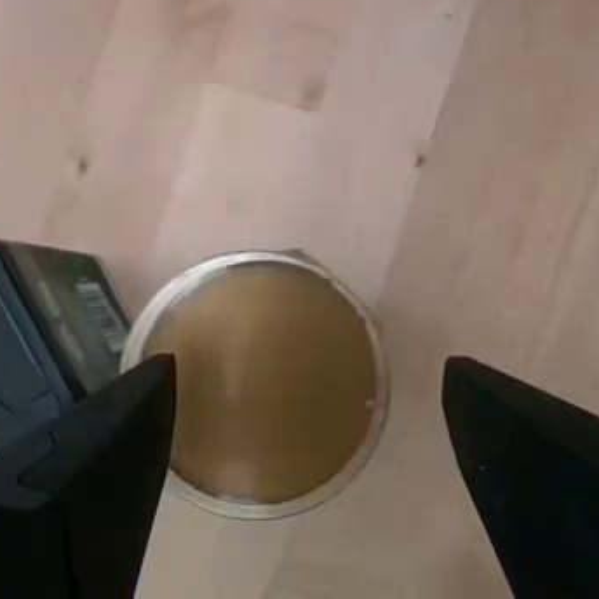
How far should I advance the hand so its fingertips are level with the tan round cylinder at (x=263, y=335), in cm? 1.3 cm
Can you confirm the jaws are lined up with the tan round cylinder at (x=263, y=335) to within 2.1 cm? yes
